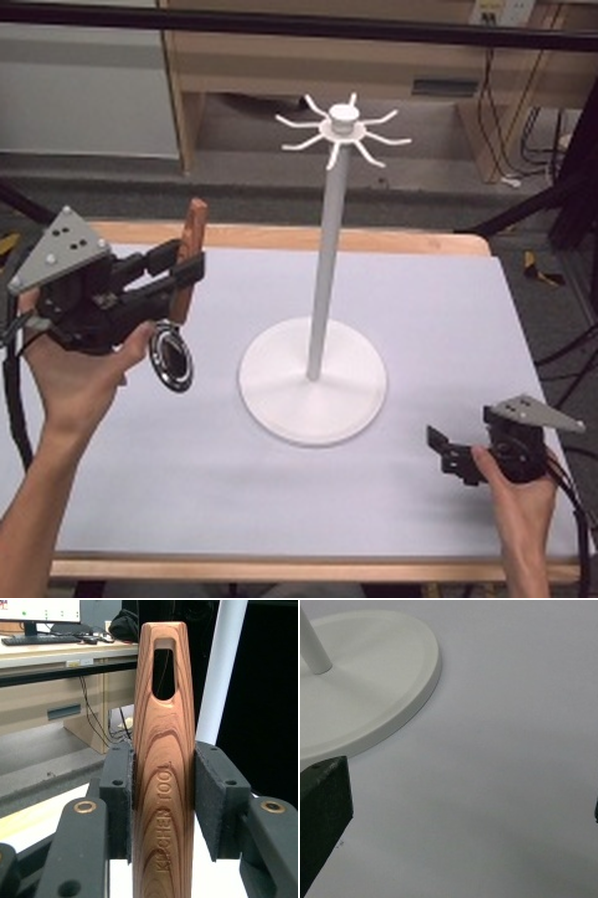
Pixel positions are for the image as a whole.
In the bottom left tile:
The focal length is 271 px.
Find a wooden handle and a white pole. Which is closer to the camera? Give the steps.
Wooden handle: pixel (164, 761), depth ≈ 9.4 cm
White pole: pixel (218, 669), depth ≈ 24.5 cm
Compare the depths: 9.4 < 24.5
Closer: wooden handle
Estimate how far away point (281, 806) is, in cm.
6.9
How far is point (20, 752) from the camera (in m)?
1.787
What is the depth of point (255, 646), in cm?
112.3
